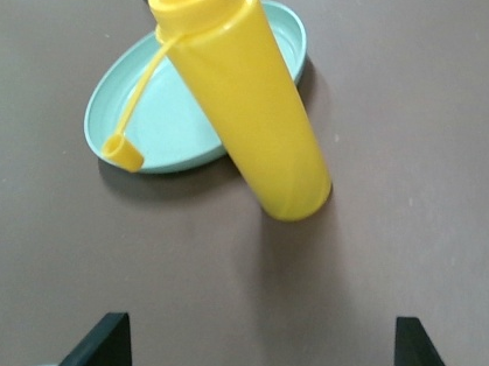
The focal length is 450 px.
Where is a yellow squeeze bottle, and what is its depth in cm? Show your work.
Position in the image: (225, 55)
Edges: (185, 85), (271, 32)
Span in pixels = √((271 - 185)² + (85 - 32)²) = 101 px
True span ≈ 4.4 cm
Depth = focal length × true span / span in pixels = 450 × 4.4 / 101 = 19.6 cm
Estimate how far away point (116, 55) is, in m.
0.490
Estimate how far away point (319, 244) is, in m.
0.262
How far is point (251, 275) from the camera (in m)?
0.262
